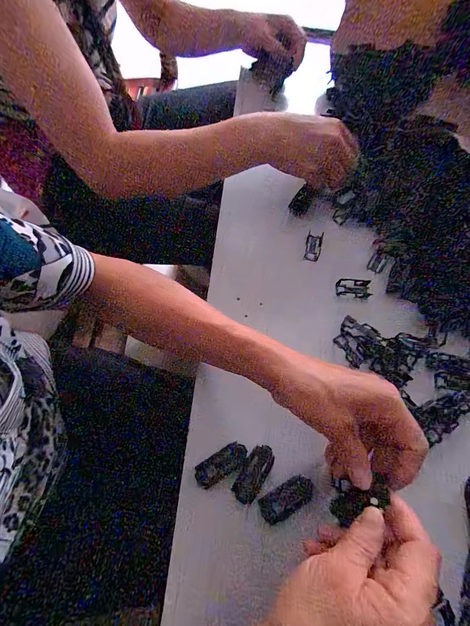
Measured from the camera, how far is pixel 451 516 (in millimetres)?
274

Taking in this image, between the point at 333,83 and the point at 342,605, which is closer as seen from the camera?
the point at 342,605

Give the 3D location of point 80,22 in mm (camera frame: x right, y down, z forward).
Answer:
(-211, -398, 409)

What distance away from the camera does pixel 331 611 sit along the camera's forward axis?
168mm

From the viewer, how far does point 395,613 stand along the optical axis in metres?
0.160

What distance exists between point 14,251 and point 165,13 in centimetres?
63.6

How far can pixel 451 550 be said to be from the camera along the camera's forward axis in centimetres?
26.3

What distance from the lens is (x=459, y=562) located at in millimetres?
259

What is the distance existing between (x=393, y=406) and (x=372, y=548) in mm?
93

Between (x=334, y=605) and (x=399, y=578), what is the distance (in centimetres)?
4.0

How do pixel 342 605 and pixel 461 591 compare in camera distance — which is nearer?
pixel 342 605

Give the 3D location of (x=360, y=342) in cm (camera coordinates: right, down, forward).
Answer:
(14.1, 3.3, 33.5)

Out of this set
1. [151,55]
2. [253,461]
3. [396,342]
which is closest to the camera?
[253,461]

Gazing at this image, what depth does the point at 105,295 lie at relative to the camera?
0.274 m

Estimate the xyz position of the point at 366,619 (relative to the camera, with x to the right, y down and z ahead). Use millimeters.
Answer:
(71, 166, 162)

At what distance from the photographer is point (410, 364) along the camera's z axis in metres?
0.323

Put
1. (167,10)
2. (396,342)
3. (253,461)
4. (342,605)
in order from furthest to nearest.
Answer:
(167,10), (396,342), (253,461), (342,605)

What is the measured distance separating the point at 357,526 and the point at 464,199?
408 millimetres

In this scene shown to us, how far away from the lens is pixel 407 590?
16.7 cm

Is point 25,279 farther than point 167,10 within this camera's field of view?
No

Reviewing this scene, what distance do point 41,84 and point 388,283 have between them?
1.579 feet

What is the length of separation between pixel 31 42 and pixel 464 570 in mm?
637

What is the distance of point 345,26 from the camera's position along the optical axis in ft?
1.886
